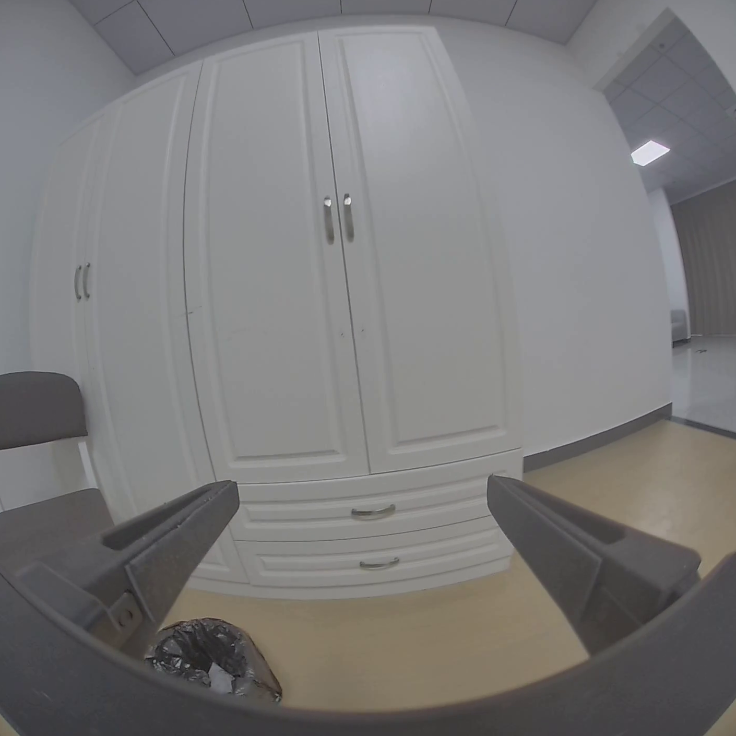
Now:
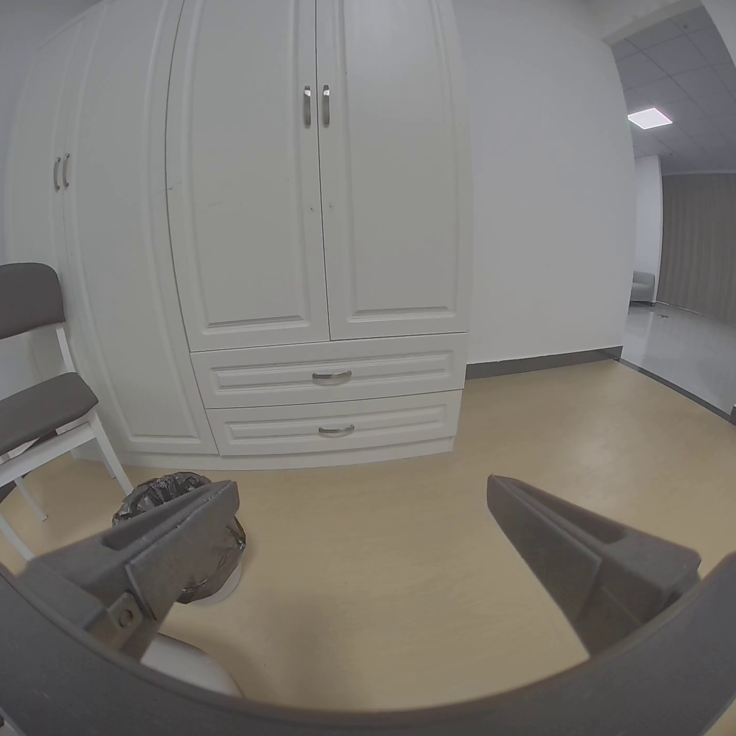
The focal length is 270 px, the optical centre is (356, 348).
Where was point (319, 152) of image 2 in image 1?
[345, 270]
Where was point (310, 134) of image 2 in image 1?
[334, 251]
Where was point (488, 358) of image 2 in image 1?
[542, 448]
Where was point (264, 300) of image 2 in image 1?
[295, 434]
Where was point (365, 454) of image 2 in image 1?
[413, 583]
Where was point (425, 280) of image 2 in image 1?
[472, 400]
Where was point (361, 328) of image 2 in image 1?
[405, 459]
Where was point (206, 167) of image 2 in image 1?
[226, 291]
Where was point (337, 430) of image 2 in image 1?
[381, 564]
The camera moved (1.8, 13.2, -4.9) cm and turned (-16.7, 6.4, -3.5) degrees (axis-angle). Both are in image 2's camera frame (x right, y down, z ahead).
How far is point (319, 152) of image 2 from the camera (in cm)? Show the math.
Match in image 1: (345, 270)
Lens distortion: too large to triangulate
Estimated depth ≈ 55.3 cm
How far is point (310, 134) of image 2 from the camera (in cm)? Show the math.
Match in image 1: (334, 251)
Lens distortion: too large to triangulate
Estimated depth ≈ 53.6 cm
